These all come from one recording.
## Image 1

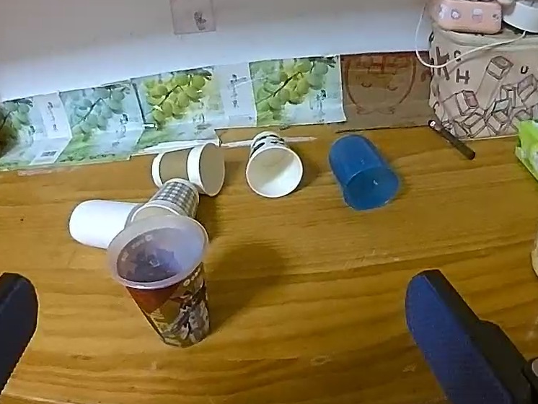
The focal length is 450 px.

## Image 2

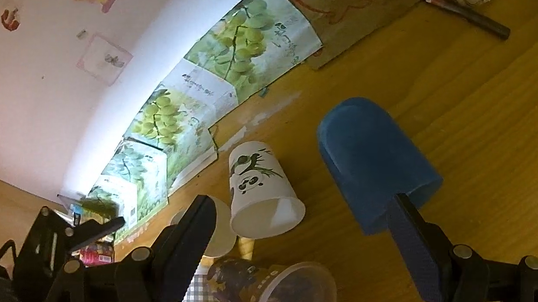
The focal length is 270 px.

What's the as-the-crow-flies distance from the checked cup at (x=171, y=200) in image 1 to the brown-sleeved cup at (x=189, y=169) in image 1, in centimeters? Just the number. 7.7
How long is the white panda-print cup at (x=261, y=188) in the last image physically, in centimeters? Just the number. 9.8
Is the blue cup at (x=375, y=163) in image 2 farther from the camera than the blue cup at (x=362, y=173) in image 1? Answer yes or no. no
